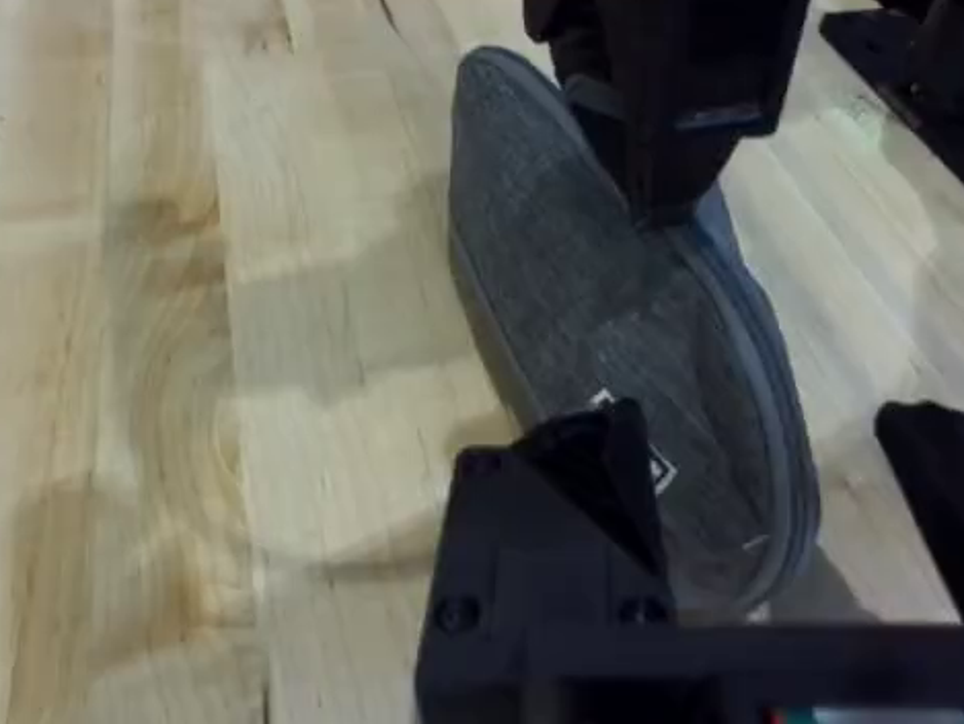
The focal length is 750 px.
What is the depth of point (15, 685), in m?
0.212
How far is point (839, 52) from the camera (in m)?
0.489
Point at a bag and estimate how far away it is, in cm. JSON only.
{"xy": [619, 311], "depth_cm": 24.0}
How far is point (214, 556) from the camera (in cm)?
24.1
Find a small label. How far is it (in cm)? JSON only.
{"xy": [669, 467], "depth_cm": 22.5}
